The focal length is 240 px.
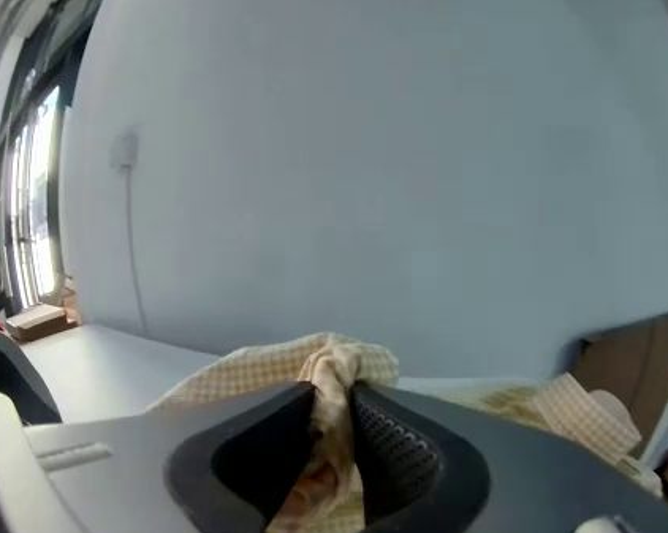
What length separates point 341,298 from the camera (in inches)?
17.38

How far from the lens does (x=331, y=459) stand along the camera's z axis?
95mm

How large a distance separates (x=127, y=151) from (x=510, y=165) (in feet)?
2.913

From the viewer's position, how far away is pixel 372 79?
0.373 meters

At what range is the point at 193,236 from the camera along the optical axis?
0.482 metres

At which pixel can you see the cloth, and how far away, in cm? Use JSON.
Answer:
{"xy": [325, 375], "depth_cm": 10.4}

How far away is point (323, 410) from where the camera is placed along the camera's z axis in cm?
9.6

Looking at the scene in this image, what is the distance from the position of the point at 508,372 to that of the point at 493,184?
38.1 cm

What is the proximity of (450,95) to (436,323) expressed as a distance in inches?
16.71

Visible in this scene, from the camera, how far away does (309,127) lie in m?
0.407

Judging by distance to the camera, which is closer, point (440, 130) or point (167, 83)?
point (440, 130)

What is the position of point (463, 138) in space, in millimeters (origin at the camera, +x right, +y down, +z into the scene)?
(228, -229, 364)

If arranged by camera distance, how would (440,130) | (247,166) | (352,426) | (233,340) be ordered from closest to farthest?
1. (352,426)
2. (440,130)
3. (247,166)
4. (233,340)

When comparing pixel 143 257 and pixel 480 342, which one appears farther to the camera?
pixel 143 257

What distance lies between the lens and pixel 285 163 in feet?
1.392

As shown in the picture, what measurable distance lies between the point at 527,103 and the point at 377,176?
341 millimetres

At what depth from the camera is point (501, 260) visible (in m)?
0.385

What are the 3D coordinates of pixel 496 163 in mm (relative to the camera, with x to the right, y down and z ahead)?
(291, -186, 361)
